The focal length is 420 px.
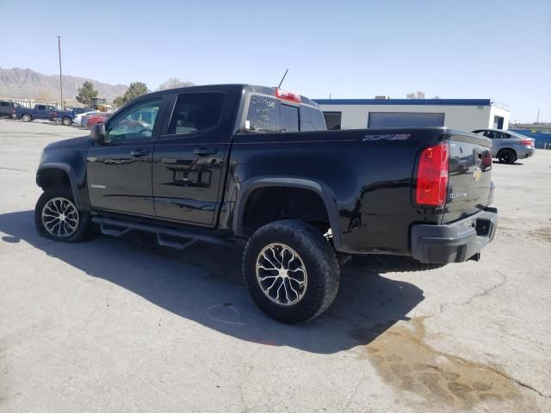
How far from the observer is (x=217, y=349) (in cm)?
303

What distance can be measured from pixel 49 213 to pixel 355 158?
4.36m

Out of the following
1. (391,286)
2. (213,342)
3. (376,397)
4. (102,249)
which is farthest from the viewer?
(102,249)

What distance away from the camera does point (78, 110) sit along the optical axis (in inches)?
1649

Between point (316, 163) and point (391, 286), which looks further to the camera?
point (391, 286)

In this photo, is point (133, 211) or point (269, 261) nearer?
point (269, 261)

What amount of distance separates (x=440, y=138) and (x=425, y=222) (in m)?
0.58

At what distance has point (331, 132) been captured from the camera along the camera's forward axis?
3.19m

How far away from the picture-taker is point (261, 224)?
4.04 meters

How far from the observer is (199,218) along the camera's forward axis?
4.09 m

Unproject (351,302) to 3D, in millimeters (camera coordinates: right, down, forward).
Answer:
(729, 918, 3990)

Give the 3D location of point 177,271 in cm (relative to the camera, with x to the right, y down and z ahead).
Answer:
(-108, 72, 461)

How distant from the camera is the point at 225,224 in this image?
3928mm

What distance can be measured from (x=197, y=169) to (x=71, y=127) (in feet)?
123

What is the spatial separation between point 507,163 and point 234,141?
21108 millimetres

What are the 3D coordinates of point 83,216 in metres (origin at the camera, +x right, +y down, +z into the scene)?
(-2.47, 0.13, 5.35)

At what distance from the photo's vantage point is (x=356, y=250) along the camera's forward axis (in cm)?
317

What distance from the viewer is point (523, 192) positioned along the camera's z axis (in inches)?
436

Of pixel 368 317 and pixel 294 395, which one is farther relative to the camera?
pixel 368 317

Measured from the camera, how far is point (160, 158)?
4309 millimetres

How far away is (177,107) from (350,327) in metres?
2.79

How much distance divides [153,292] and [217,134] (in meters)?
1.63

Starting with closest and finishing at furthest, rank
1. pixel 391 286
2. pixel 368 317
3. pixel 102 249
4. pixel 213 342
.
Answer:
1. pixel 213 342
2. pixel 368 317
3. pixel 391 286
4. pixel 102 249
